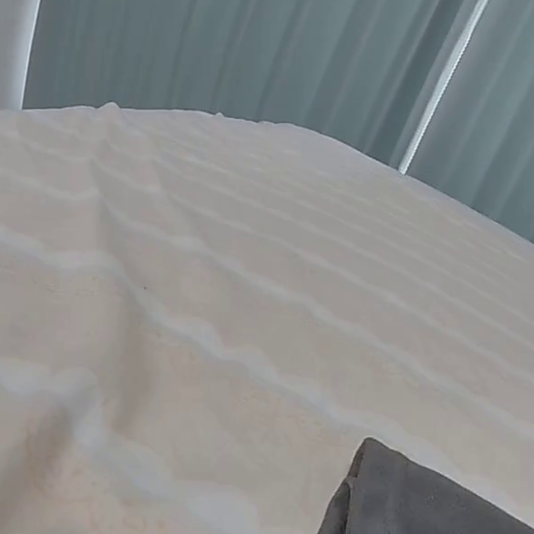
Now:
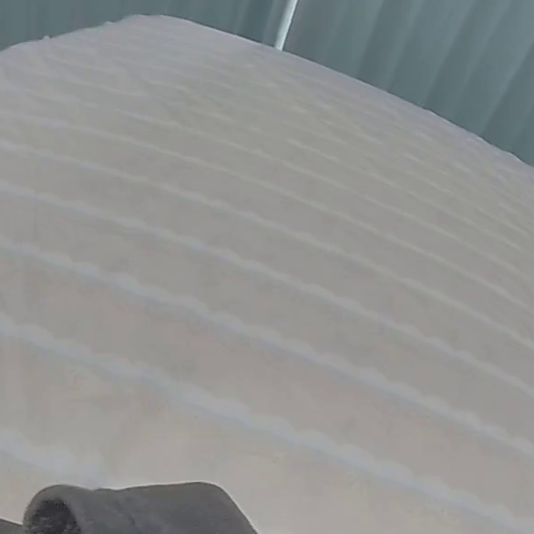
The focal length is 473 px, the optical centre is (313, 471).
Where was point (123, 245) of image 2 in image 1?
[370, 268]
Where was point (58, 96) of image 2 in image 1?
[251, 152]
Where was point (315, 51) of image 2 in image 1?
[435, 182]
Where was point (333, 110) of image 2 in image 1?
[479, 228]
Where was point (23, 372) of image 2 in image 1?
[310, 335]
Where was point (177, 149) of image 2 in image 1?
[378, 217]
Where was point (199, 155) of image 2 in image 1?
[397, 227]
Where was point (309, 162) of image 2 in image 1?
[485, 259]
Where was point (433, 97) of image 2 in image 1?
out of view
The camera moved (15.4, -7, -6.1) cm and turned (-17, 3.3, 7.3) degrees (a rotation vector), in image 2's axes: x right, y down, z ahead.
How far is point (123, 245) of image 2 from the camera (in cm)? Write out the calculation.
In image 1: (370, 268)
Lens distortion: too large to triangulate
Estimated depth ≈ 34.8 cm
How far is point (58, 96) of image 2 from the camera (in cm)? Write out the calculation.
In image 1: (251, 152)
Lens distortion: too large to triangulate
Estimated depth ≈ 46.3 cm
